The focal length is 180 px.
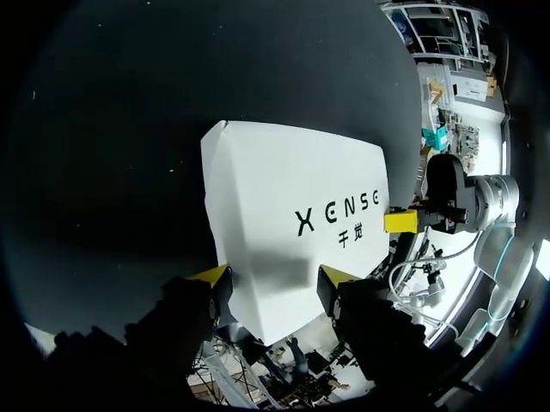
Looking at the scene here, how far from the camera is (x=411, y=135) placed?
0.38 metres

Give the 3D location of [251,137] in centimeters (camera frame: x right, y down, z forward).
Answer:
(-1.5, -3.7, 10.0)

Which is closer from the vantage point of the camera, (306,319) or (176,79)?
(176,79)

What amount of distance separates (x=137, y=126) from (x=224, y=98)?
2.58 inches

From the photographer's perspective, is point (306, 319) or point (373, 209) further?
point (373, 209)

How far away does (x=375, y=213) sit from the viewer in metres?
0.21

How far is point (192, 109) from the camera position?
104mm

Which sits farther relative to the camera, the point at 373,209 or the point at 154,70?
the point at 373,209

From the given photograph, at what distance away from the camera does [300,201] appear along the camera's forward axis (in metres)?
0.13

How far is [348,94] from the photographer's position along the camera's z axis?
18.9cm

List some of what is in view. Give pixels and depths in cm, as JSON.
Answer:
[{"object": "white box", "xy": [284, 207], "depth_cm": 11.8}]

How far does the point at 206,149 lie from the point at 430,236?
199.30 inches

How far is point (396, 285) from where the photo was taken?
45.07 inches

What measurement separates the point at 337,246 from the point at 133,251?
0.17 meters

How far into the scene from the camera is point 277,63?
0.13 metres

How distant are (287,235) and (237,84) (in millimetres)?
118

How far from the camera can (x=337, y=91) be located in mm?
176

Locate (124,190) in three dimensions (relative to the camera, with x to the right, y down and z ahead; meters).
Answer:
(-0.102, -0.008, 0.090)
